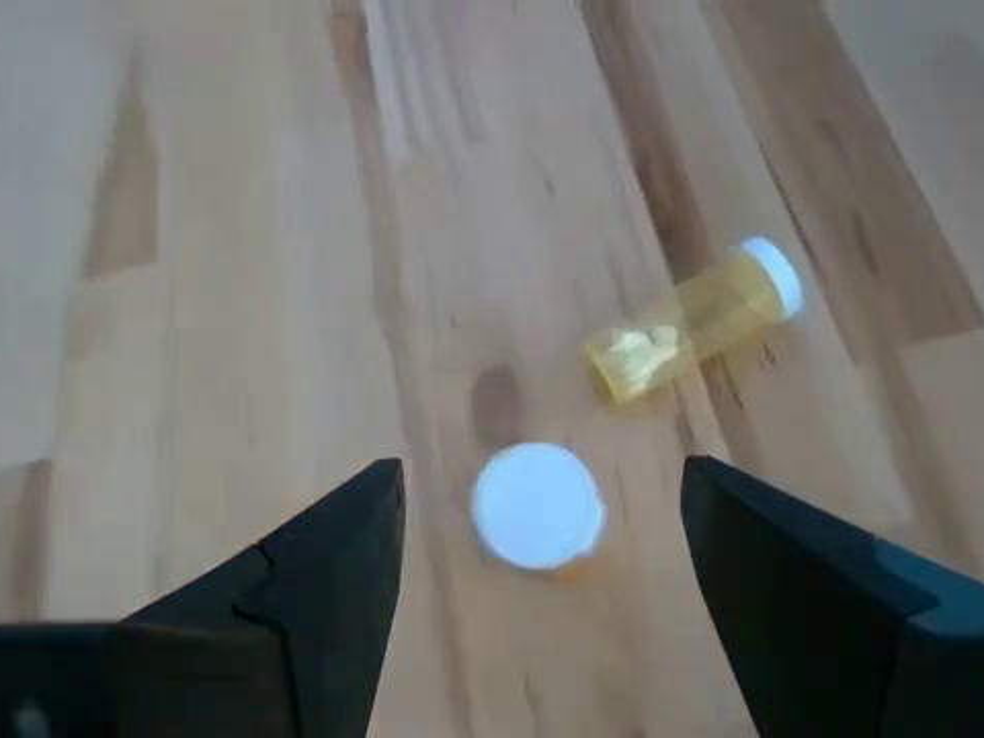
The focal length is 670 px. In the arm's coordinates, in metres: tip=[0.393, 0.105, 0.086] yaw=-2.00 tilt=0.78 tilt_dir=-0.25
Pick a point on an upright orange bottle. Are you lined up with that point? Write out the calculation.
Upright orange bottle: pixel (538, 505)
Where the gripper would land if it went straight down: (568, 518)
Gap right in the picture ≈ -0.007 m
Gap up in the picture ≈ 0.003 m
Picture right, in the arm's axes = (cos(yaw), sin(yaw)) = (cos(-2.00), sin(-2.00)) = (-0.416, -0.909)
Picture up, in the arm's axes = (-sin(yaw), cos(yaw)) = (0.909, -0.416)
Move = gap right × picture right + gap up × picture up = -0.007 × (-0.416, -0.909) + 0.003 × (0.909, -0.416) = (0.006, 0.005) m
Goal = tip + move = (0.393, 0.105) + (0.006, 0.005) = (0.399, 0.110) m
Length of the move = √(0.006² + 0.005²) = 0.008 m
Lined up (within 0.02 m)? 0.008 < 0.02, so yes
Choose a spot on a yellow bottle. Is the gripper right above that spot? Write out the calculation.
Yellow bottle: pixel (689, 324)
Where the gripper would land if it went straight down: (568, 518)
Gap right in the picture ≈ 0.037 m
Gap up in the picture ≈ 0.070 m
Picture right, in the arm's axes = (cos(yaw), sin(yaw)) = (cos(-2.00), sin(-2.00)) = (-0.416, -0.909)
Picture up, in the arm's axes = (-sin(yaw), cos(yaw)) = (0.909, -0.416)
Move = gap right × picture right + gap up × picture up = 0.037 × (-0.416, -0.909) + 0.070 × (0.909, -0.416) = (0.048, -0.063) m
Goal = tip + move = (0.393, 0.105) + (0.048, -0.063) = (0.441, 0.042) m
Length of the move = √(0.048² + (-0.063)²) = 0.079 m
Lined up (within 0.02 m)? 0.079 ≥ 0.02, so no
